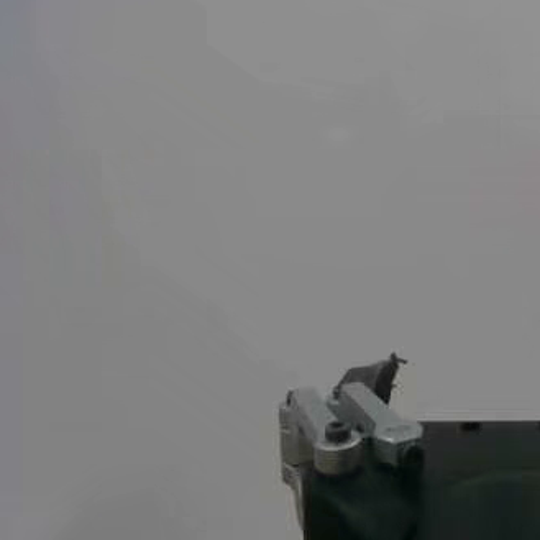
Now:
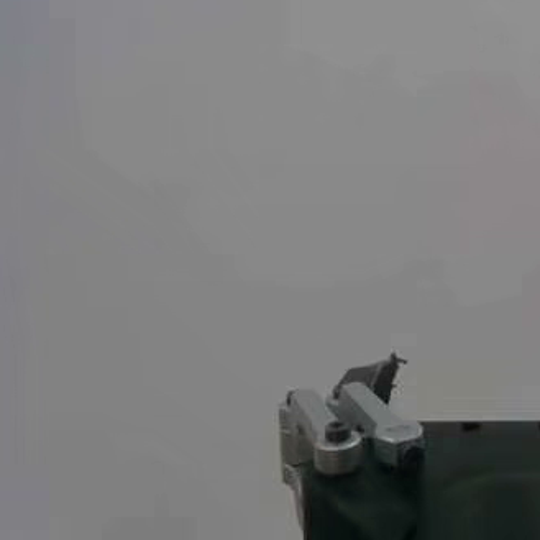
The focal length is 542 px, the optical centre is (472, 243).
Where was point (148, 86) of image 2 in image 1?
[123, 33]
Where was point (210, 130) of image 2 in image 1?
[190, 81]
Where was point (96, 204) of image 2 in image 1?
[72, 155]
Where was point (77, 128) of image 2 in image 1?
[50, 76]
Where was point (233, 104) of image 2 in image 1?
[213, 54]
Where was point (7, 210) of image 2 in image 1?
out of view
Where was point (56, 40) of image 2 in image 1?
out of view
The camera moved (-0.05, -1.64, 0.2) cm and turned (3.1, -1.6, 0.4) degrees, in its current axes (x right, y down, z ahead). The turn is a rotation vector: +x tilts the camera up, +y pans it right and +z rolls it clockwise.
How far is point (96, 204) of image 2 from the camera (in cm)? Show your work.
Same point in image 1: (72, 155)
Lens distortion: too large to triangulate
Estimated depth ~ 57.8 cm
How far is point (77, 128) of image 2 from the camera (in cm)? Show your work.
Same point in image 1: (50, 76)
Lens distortion: too large to triangulate
Estimated depth ~ 57.4 cm
